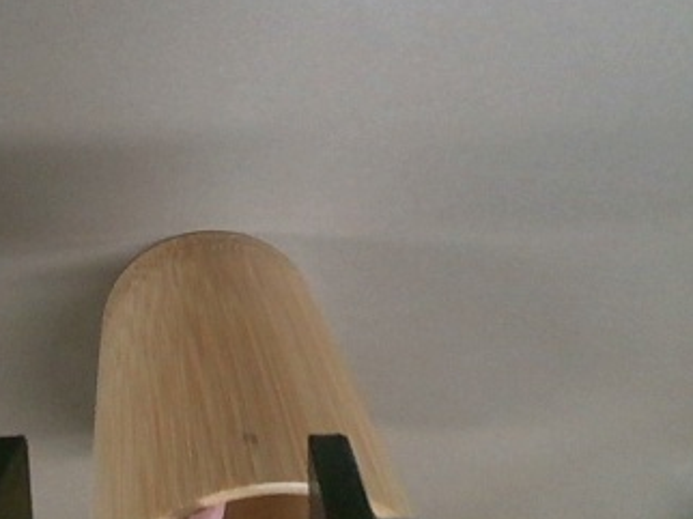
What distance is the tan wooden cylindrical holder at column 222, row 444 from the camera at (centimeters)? 20
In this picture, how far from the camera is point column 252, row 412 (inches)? 8
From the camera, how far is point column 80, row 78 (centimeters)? 26
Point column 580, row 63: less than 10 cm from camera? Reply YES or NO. NO.
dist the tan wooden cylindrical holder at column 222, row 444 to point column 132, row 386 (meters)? 0.04
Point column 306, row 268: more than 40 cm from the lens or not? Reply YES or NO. NO.
